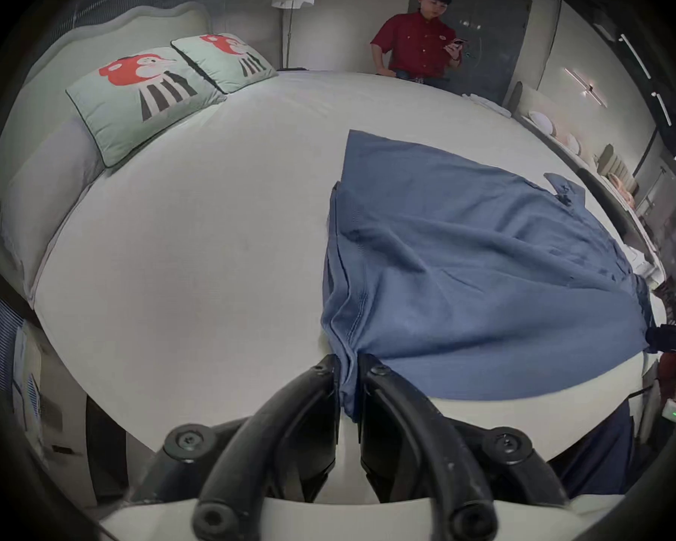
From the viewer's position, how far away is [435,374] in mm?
146

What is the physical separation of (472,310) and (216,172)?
32.4 centimetres

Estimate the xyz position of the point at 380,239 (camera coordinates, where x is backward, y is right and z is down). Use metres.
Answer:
(-0.186, 0.038, -0.028)

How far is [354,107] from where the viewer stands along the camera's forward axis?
38.0 cm

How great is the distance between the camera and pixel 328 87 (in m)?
0.52

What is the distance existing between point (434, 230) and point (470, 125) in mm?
510

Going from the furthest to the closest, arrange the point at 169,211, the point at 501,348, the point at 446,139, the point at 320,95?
the point at 320,95
the point at 446,139
the point at 169,211
the point at 501,348

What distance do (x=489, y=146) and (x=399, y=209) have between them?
370 millimetres

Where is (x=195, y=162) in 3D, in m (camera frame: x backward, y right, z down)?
(-0.245, -0.212, -0.158)

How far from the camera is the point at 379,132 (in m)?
0.30

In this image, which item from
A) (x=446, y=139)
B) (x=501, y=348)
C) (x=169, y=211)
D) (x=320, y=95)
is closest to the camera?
(x=501, y=348)

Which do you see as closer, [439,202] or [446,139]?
[439,202]

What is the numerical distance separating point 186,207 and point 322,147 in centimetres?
18.8

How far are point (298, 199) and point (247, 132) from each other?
0.707 feet

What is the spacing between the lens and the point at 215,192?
0.675 ft

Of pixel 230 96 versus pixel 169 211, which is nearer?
pixel 169 211

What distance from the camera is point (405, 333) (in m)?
0.15

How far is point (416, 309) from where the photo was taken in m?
0.16

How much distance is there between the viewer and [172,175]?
0.23 metres

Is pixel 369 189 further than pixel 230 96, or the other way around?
pixel 230 96

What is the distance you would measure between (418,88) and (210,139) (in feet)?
3.03

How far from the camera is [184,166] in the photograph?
242 mm

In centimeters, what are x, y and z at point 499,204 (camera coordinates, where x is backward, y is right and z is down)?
(-21.5, 20.7, -8.5)
